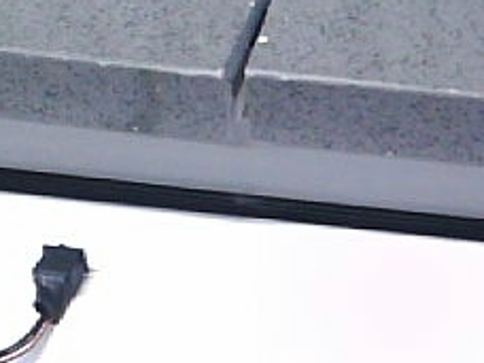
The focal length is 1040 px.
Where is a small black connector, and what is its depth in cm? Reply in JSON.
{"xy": [58, 277], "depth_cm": 48.8}
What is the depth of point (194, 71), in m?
0.465
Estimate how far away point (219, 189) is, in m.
0.542
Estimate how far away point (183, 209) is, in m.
0.541
